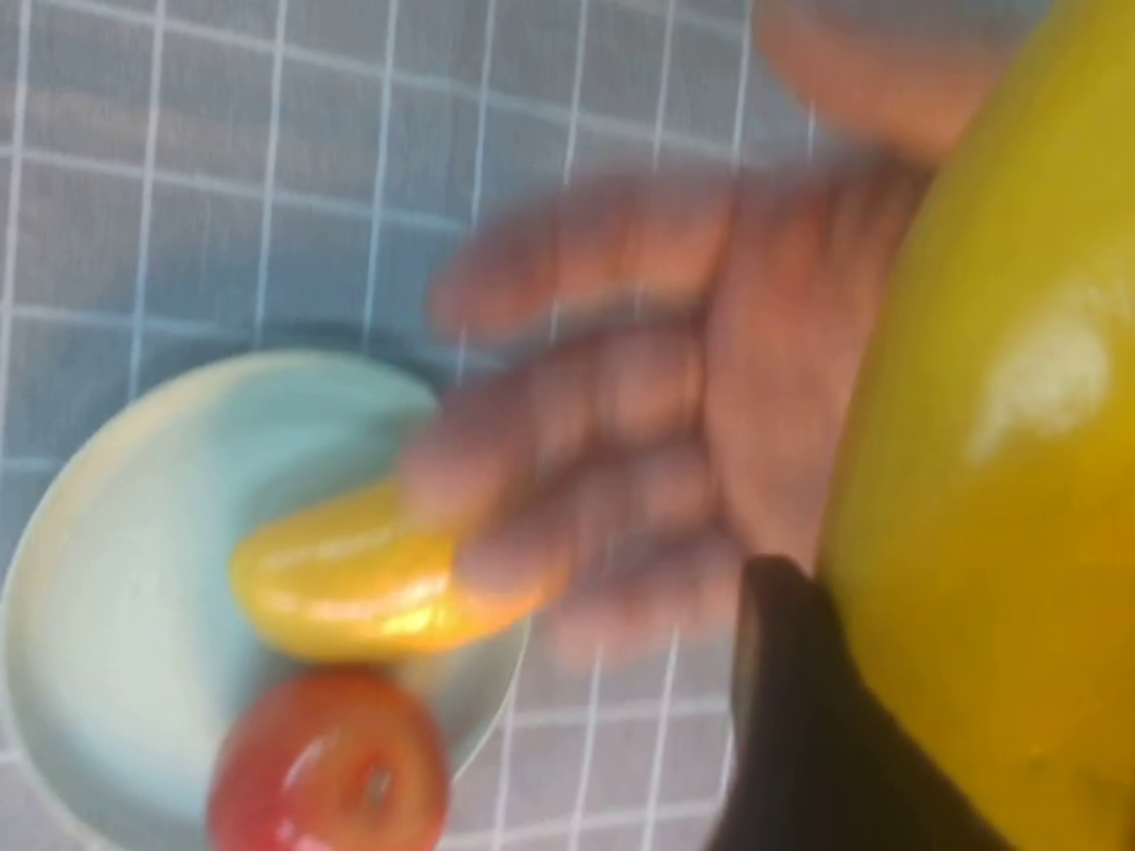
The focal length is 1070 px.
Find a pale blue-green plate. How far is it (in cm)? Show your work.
Pixel: (135, 660)
Endpoints: (54, 808), (289, 353)
Apparent span = sqrt((289 - 54)^2 + (808 - 353)^2) = 512 px
Actual span ≈ 17.3 cm
Distance from the camera = focal length * actual span / apparent span = 1070 * 17.3 / 512 = 36.2 cm
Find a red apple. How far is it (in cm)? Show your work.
Pixel: (332, 763)
Endpoints: (219, 760), (444, 760)
Apparent span = 444 - 219 = 225 px
Actual span ≈ 7.3 cm
Distance from the camera = focal length * actual span / apparent span = 1070 * 7.3 / 225 = 34.7 cm
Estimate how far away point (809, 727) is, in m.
0.080
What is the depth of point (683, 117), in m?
0.458
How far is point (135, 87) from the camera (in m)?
0.353
